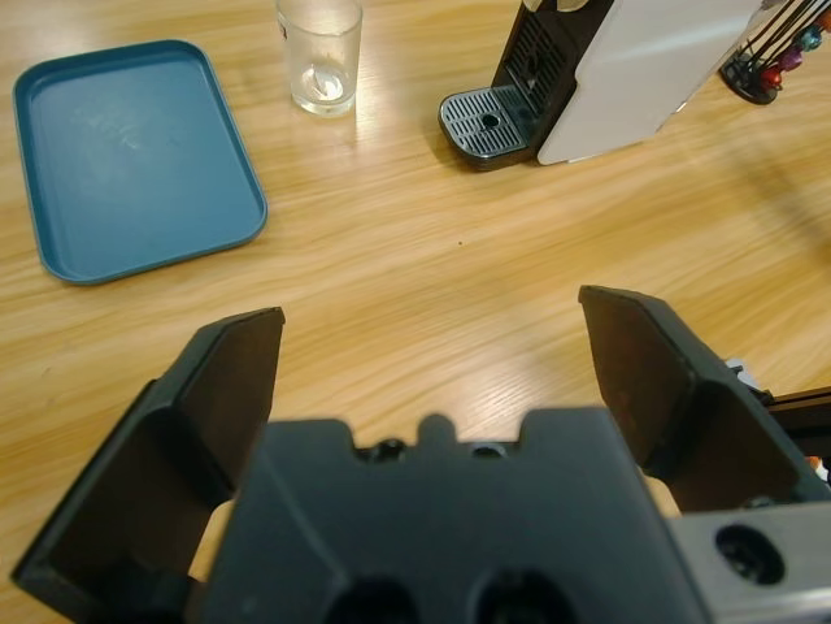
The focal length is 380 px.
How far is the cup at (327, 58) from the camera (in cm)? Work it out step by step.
True size: about 6.4 cm
Edge pixels: (287, 58), (359, 58)
Size in pixels = 359 - 287 = 72 px
Depth = focal length * true size / size in pixels = 380 * 6.4 / 72 = 33.8 cm
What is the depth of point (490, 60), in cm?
47.0
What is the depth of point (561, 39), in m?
0.32
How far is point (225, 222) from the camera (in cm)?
33.6
